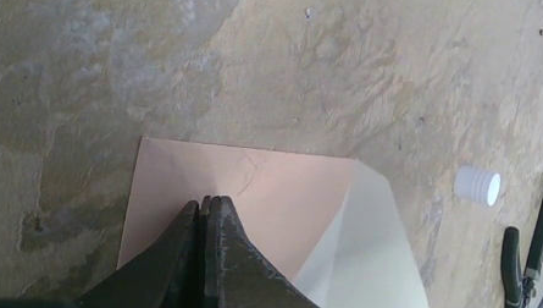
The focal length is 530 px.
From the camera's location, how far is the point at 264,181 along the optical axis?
17.6 cm

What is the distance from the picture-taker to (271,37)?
0.163 meters

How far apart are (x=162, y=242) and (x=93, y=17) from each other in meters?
0.052

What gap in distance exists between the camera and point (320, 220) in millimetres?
208

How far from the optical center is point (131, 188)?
133 millimetres

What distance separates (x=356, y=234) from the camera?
23.7 cm

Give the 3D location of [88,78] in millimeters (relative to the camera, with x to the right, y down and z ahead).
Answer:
(-42, -17, 116)

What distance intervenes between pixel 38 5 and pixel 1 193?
0.131 feet

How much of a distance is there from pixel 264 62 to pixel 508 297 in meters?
0.419

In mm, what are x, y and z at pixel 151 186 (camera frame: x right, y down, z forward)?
(-32, 8, 138)

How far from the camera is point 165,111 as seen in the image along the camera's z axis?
0.136 metres

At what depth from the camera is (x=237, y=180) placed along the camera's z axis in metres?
0.165

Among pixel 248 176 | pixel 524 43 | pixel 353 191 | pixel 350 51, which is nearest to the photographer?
pixel 248 176

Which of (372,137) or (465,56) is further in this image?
(465,56)

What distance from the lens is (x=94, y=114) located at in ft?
0.391

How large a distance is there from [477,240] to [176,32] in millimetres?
317

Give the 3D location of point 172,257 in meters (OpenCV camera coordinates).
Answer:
(-0.018, 0.019, 0.097)

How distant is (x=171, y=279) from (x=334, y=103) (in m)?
0.125

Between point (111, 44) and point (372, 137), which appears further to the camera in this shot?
point (372, 137)

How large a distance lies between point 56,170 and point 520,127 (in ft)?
1.261

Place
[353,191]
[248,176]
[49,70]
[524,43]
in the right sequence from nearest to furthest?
[49,70] < [248,176] < [353,191] < [524,43]

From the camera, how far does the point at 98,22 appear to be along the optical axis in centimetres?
11.4
